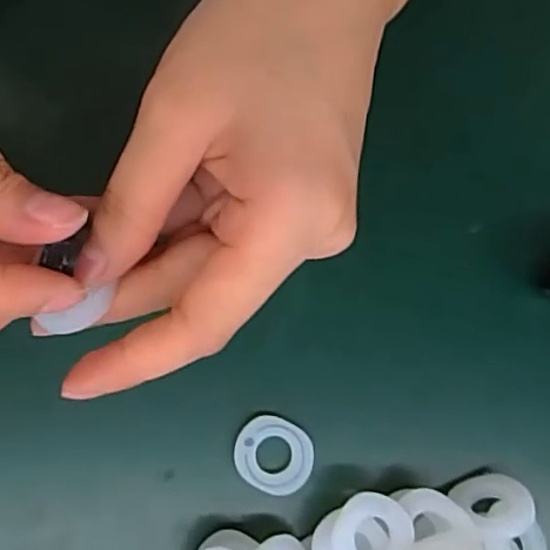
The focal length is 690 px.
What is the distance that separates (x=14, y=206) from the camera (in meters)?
0.160

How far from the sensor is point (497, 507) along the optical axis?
250mm

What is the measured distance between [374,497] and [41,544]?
0.372 feet

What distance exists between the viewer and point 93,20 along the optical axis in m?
0.259

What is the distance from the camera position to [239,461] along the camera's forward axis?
0.245 m

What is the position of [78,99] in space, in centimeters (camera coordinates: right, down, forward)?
(-7.9, -7.0, 26.4)

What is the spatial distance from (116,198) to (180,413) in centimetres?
10.0

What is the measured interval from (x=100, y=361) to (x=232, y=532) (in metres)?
0.095

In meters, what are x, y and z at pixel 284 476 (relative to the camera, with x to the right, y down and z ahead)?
(0.003, 0.070, 0.246)

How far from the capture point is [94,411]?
0.243 meters

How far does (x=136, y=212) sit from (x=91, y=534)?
0.406ft

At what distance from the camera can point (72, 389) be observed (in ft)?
0.579

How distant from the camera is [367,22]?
0.186 metres

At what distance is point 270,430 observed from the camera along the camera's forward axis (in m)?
0.245

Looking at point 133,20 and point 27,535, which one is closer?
point 27,535

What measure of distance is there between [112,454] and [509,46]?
243mm

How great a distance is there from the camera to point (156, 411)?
0.247 m

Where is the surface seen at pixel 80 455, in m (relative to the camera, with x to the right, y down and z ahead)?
(-0.069, 0.063, 0.239)
